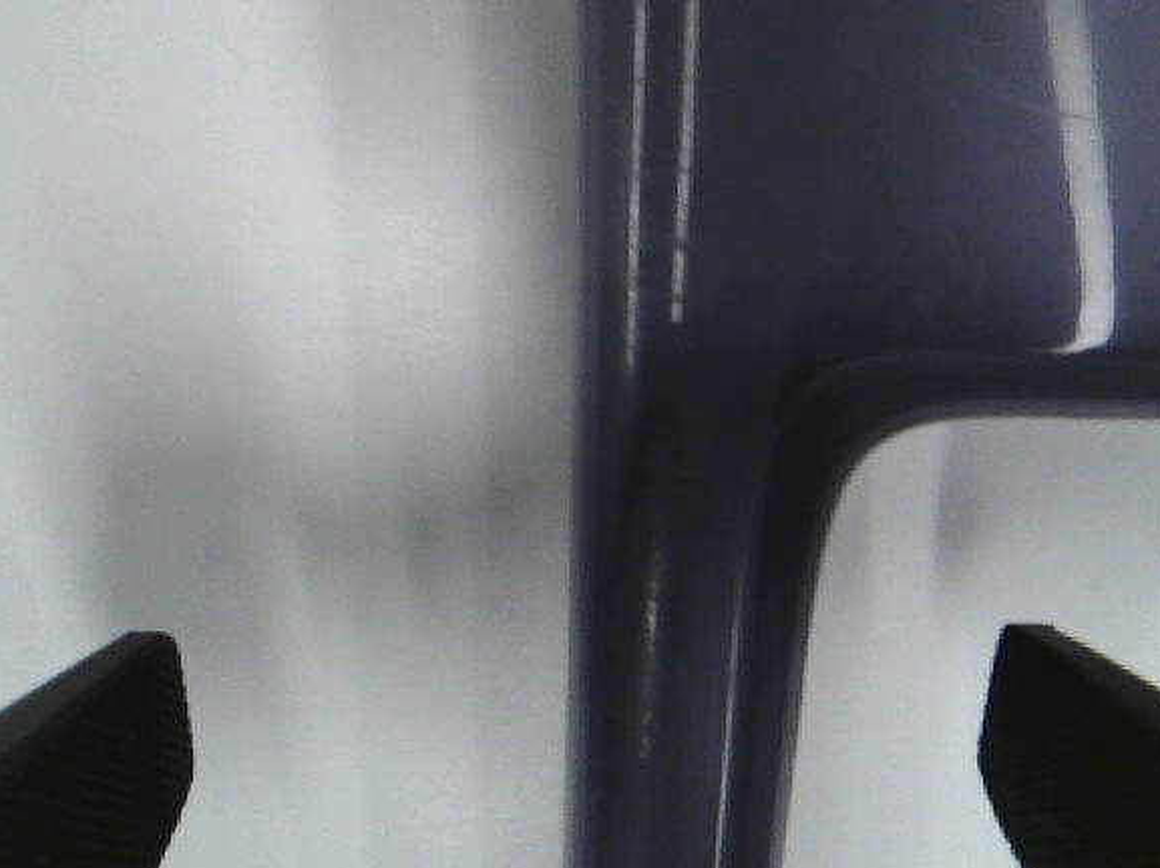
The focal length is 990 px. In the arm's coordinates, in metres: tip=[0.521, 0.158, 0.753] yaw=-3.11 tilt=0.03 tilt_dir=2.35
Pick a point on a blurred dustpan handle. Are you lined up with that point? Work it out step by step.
Blurred dustpan handle: pixel (676, 605)
Where the gripper would land: (578, 549)
Gap right in the picture ~ 0.016 m
Gap up in the picture ~ -0.010 m
Picture right, in the arm's axes = (cos(yaw), sin(yaw)) = (cos(-3.11), sin(-3.11)) = (-1.000, -0.032)
Picture up, in the arm's axes = (-sin(yaw), cos(yaw)) = (0.032, -1.000)
Move = gap right * picture right + gap up * picture up = 0.016 * (-1.000, -0.032) + (-0.010) * (0.032, -1.000) = (-0.016, 0.009) m
Goal = tip + move = (0.521, 0.158) + (-0.016, 0.009) = (0.505, 0.167) m
Length of the move = sqrt((-0.016)**2 + 0.009**2) = 0.018 m
Lined up (within 0.02 m)? 0.018 < 0.02, so yes
